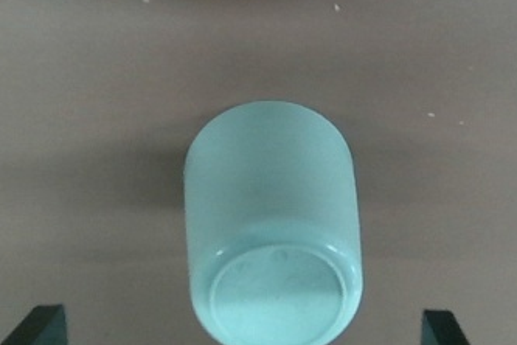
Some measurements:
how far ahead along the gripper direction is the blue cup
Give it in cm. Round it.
2 cm.
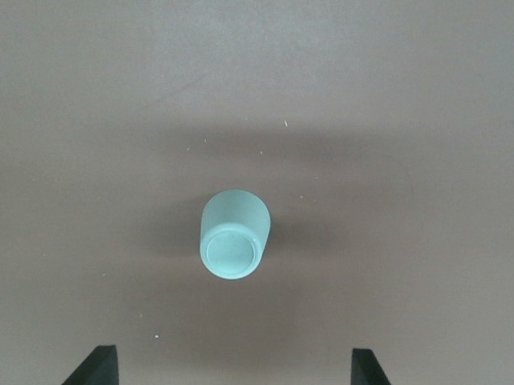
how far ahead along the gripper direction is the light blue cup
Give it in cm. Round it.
20 cm.
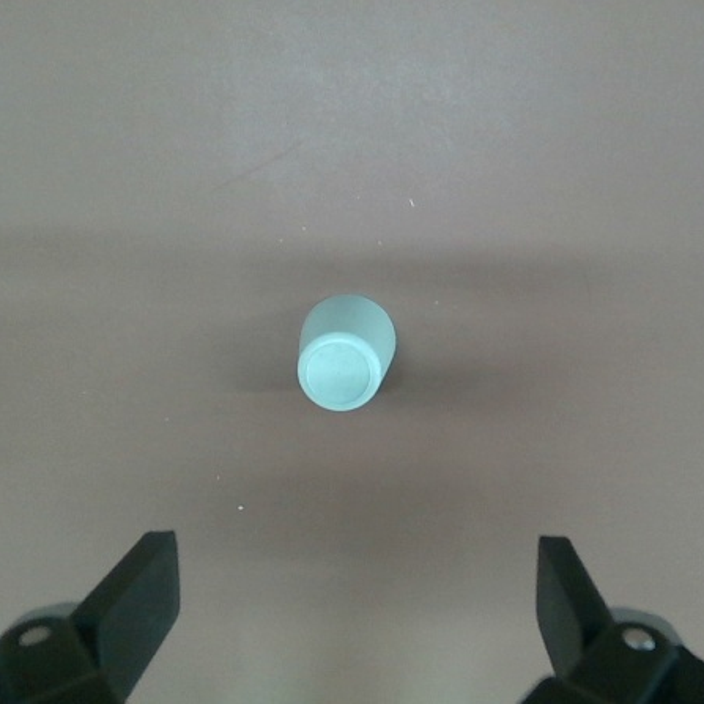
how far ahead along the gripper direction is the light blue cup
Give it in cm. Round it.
25 cm.
